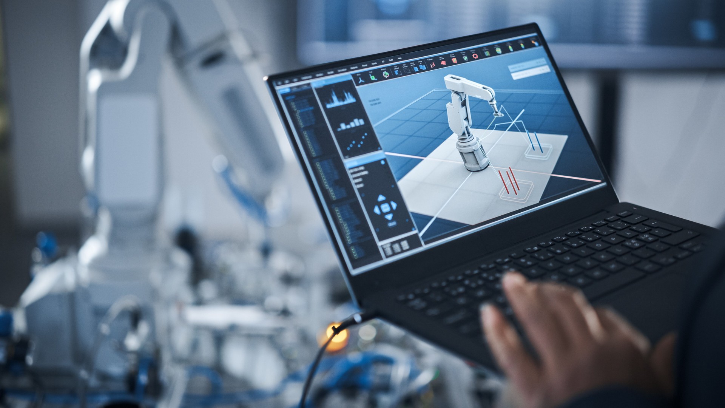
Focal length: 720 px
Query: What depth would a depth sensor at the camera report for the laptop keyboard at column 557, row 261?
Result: Roughly 63.5 centimetres.
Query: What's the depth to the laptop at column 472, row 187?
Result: Roughly 66.6 centimetres.
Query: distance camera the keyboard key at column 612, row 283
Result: Roughly 60.4 centimetres.
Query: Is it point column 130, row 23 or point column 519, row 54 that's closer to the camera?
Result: Point column 519, row 54.
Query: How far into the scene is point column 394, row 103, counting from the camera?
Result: Roughly 66.2 centimetres.
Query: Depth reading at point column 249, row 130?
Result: Roughly 90.7 centimetres.
